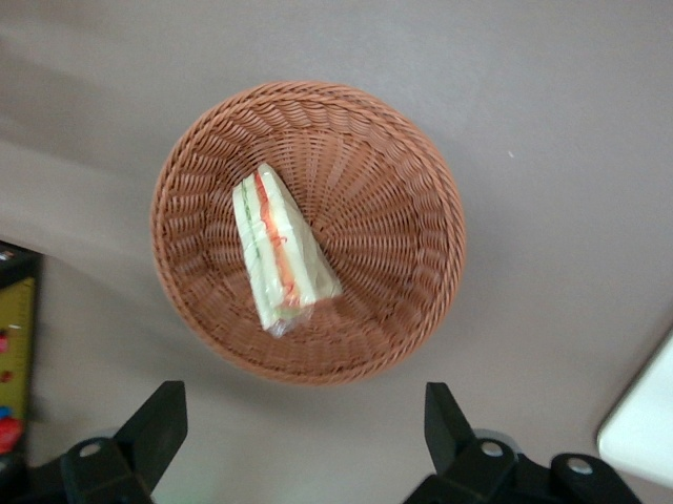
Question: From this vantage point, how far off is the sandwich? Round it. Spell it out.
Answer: Thirty-four centimetres.

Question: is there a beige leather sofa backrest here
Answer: No.

